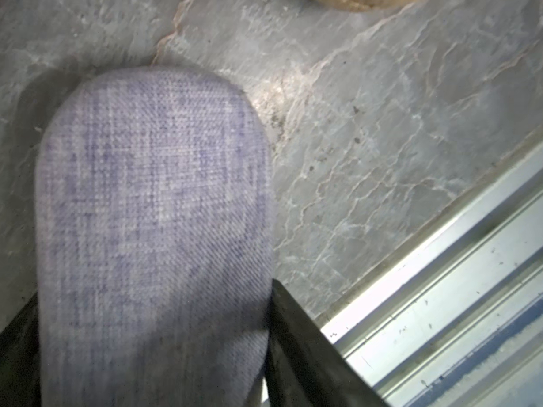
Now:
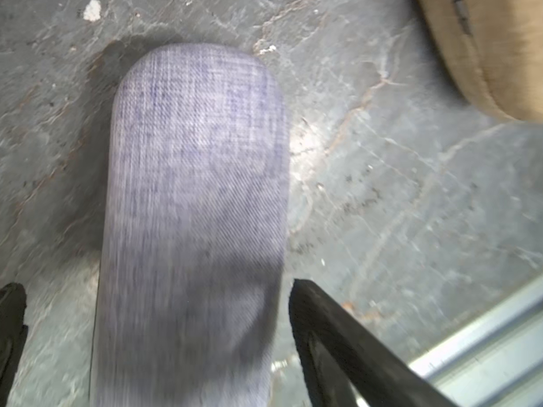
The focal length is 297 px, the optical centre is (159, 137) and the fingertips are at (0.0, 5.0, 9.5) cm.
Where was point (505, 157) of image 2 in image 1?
[395, 65]
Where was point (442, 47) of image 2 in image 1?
out of view
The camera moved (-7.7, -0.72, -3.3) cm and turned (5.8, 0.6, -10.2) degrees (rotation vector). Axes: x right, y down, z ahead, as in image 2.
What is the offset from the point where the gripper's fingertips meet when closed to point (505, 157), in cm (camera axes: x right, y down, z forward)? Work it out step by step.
Match in image 1: (395, 65)
Lens distortion: small
Without the rotation = (395, 65) rotated by (-5.8, -0.6, 10.2) degrees = (393, 138)
Parallax in x = 393 - 505 = -112 px
Pixels from centre = 393 - 159 = 234 px
Depth = (focal length * move right - pixels from centre * move ahead) / parallax = (297 * (-7.7) - 234 * (-3.3)) / (-112) = (-2286.9 - (-772.2)) / (-112) = -1514.7 / (-112) = 13.5 cm
Right of the camera = (x - centre x) * depth / focal length = (505 - 159) * 13.5 / 297 = 15.7 cm
Down from the camera = (y - centre y) * depth / focal length = (157 - 137) * 13.5 / 297 = 0.9 cm
From the fingertips = (right, down, depth) - fingertips = (15.7, 0.9, 13.5) - (0.0, 5.0, 9.5) = (15.7, -4.1, 4.0) cm
Between the fingers? no
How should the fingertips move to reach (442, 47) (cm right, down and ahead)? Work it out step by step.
Match in image 1: out of view, so can't triangulate
Depth ~ 11.4 cm
Right of the camera ~ 10.9 cm
Down from the camera ~ -3.3 cm
From the fingertips = (right, down, depth) - fingertips = (10.9, -3.3, 11.4) - (0.0, 5.0, 9.5) = (10.9, -8.3, 1.9) cm
Between the fingers? no
